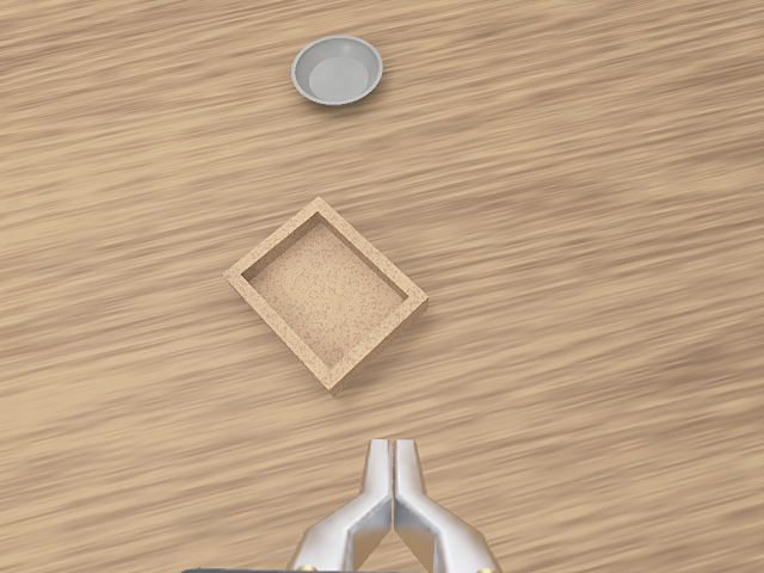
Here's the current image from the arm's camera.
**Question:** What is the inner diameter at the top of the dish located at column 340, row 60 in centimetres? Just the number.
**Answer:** 6.2

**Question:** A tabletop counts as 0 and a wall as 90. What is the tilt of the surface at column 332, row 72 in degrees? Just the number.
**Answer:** 0

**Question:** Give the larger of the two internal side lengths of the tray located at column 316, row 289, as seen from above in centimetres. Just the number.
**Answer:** 8.0

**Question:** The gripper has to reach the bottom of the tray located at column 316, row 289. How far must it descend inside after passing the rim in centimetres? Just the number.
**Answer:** 1.4

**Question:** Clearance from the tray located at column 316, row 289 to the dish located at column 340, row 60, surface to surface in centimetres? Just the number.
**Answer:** 8.1

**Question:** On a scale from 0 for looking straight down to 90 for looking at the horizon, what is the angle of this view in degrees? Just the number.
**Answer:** 23

